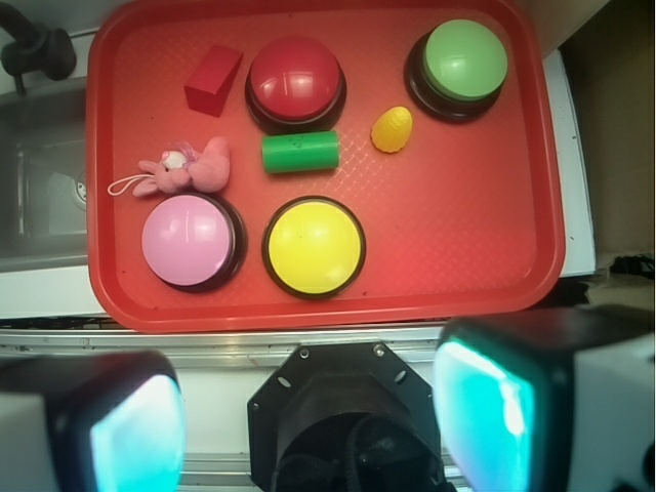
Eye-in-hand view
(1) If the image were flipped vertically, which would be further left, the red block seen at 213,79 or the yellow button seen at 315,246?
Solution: the red block
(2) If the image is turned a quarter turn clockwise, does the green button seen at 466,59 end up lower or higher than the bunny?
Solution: lower
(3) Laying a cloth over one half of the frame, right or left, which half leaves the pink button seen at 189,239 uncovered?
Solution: right
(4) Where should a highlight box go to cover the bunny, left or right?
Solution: left
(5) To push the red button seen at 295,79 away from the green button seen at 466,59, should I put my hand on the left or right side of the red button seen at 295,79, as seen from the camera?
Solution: right
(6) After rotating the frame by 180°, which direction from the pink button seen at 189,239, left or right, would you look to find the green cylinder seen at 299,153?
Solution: left
